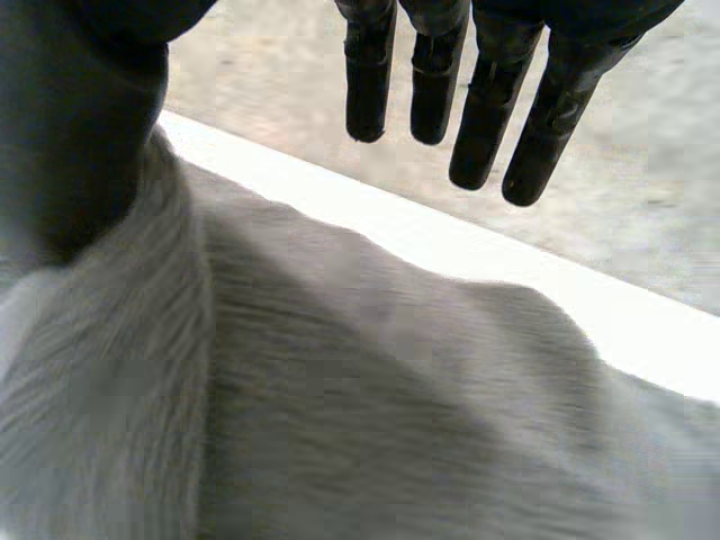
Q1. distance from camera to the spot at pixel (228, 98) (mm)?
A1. 676

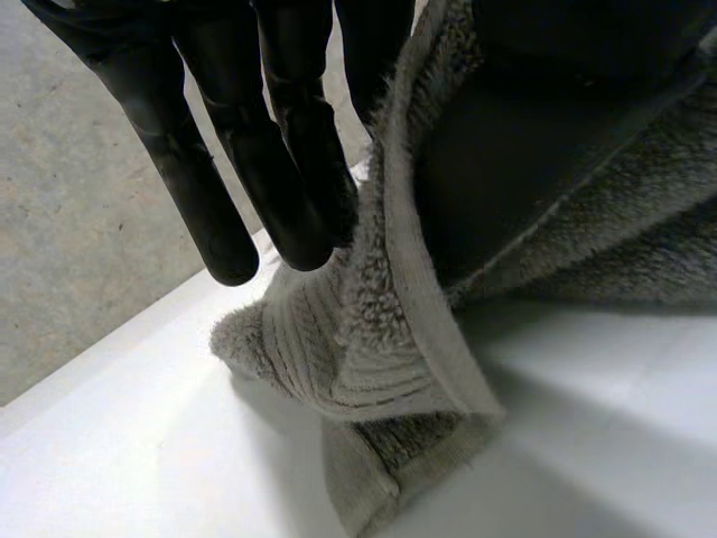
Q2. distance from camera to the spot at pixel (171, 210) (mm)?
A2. 560

